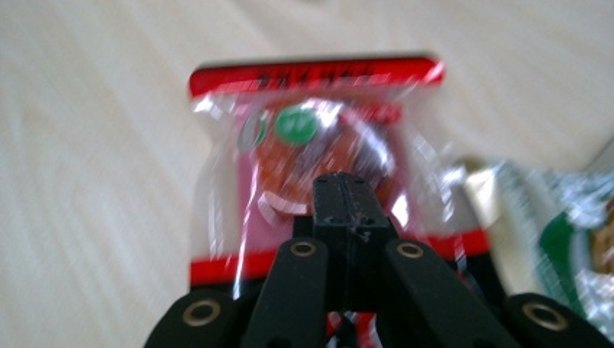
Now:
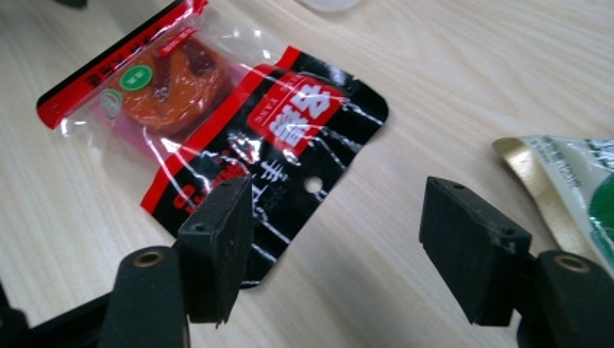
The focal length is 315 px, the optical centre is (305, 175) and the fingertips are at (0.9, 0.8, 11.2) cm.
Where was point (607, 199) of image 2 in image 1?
[554, 238]
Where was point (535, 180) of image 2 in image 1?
[491, 206]
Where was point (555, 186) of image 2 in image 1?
[509, 214]
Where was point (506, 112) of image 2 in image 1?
[474, 125]
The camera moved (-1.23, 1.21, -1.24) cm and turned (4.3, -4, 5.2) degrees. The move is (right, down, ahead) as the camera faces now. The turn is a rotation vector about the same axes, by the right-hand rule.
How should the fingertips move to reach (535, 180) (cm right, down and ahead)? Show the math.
Same point in image 1: (491, 206)
Lens distortion: small
Without the rotation = (491, 206) rotated by (-4.3, 4, -5.2) degrees = (527, 213)
Shift in y = 213 − 180 = 33 px
Pixels from centre = 213 − 175 = 38 px
Depth = (focal length × move down − pixels from centre × move ahead) / shift = (315 × 1.21 − 38 × (-1.24)) / 33 = (381.15 − (-47.12)) / 33 = 428.27 / 33 = 13.0 cm
Right of the camera = (x − centre x) × depth / focal length = (535 − 305) × 13.0 / 315 = 9.5 cm
Down from the camera = (y − centre y) × depth / focal length = (180 − 175) × 13.0 / 315 = 0.2 cm
From the fingertips = (right, down, depth) − fingertips = (9.5, 0.2, 13.0) − (0.9, 0.8, 11.2) = (8.6, -0.6, 1.8) cm
Between the fingers? no
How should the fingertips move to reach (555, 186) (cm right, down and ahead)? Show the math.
Same point in image 1: (509, 214)
Lens distortion: small
Without the rotation = (509, 214) rotated by (-4.3, 4, -5.2) degrees = (548, 220)
Shift in y = 220 − 186 = 34 px
Pixels from centre = 220 − 175 = 45 px
Depth = (focal length × move down − pixels from centre × move ahead) / shift = (315 × 1.21 − 45 × (-1.24)) / 34 = (381.15 − (-55.8)) / 34 = 436.95 / 34 = 12.9 cm
Right of the camera = (x − centre x) × depth / focal length = (555 − 305) × 12.9 / 315 = 10.2 cm
Down from the camera = (y − centre y) × depth / focal length = (186 − 175) × 12.9 / 315 = 0.5 cm
From the fingertips = (right, down, depth) − fingertips = (10.2, 0.5, 12.9) − (0.9, 0.8, 11.2) = (9.3, -0.3, 1.7) cm
Between the fingers? no
